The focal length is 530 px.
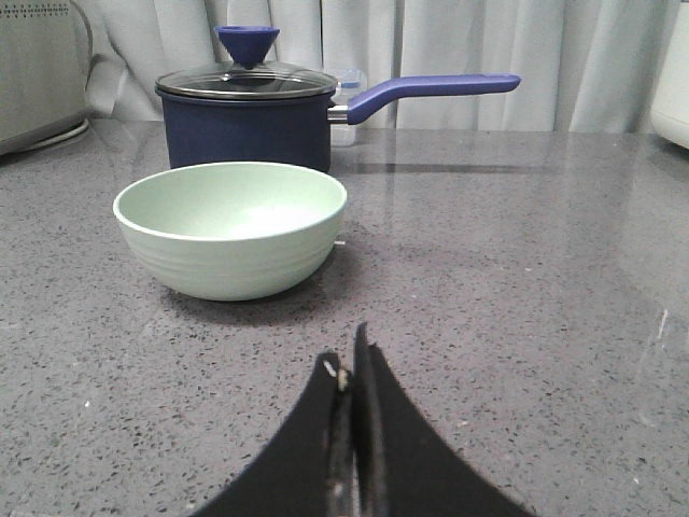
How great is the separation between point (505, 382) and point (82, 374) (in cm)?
19.8

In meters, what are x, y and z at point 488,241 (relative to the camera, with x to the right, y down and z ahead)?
(0.110, -0.003, 0.395)

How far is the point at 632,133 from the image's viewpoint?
2.392 feet

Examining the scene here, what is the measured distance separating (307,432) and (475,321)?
22.9cm

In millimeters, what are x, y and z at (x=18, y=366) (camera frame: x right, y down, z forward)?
(-154, 58, 255)

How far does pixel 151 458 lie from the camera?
8.11 inches

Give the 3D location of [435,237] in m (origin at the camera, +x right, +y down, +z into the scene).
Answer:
(0.072, -0.007, 0.403)

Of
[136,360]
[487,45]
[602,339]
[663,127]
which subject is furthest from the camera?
[487,45]

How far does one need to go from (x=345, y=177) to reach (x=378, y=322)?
0.889 feet

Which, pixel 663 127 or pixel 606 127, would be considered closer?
pixel 663 127

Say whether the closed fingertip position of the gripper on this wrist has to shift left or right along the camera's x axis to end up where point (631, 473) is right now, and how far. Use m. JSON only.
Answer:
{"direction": "right", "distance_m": 0.106}

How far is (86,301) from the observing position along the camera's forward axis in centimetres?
31.2

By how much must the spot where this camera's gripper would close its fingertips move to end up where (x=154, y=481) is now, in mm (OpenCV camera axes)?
(-71, 54, 80)

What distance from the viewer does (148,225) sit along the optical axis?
32.5 cm

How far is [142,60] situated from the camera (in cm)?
73.1

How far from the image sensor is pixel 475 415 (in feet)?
0.750

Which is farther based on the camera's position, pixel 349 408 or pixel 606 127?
pixel 606 127

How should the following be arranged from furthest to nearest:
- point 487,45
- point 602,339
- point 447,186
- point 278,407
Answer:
1. point 487,45
2. point 447,186
3. point 602,339
4. point 278,407

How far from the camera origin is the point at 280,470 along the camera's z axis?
0.234 ft

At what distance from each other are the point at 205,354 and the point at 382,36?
0.553m

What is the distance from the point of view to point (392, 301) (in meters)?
0.315

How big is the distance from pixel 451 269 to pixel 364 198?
14.9 centimetres

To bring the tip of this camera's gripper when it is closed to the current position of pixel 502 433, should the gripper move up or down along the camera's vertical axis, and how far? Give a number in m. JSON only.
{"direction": "down", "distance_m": 0.045}

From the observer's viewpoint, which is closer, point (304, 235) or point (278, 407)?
point (278, 407)

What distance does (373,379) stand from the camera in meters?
0.097

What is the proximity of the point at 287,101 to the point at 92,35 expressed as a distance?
446 millimetres

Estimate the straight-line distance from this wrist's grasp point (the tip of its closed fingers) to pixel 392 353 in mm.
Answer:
154
